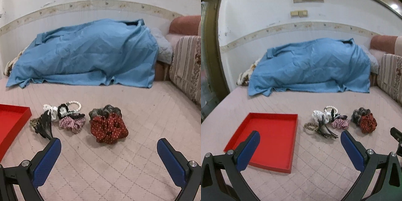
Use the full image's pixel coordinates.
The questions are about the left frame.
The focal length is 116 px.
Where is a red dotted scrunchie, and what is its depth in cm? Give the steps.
Location: (109, 127)
Opposite edges: (101, 115), (115, 142)
Size in the image = sqrt((115 - 101)^2 + (142 - 115)^2) = 30 px
Actual size ≈ 7.5 cm
Depth = focal length * actual size / size in the image = 116 * 7.5 / 30 = 29.0 cm
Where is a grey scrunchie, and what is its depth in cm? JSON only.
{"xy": [105, 111], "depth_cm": 32.7}
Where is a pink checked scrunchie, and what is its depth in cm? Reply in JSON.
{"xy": [71, 123], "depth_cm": 30.1}
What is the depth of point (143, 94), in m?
0.520
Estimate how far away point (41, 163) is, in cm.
6.7
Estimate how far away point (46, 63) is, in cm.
58.2
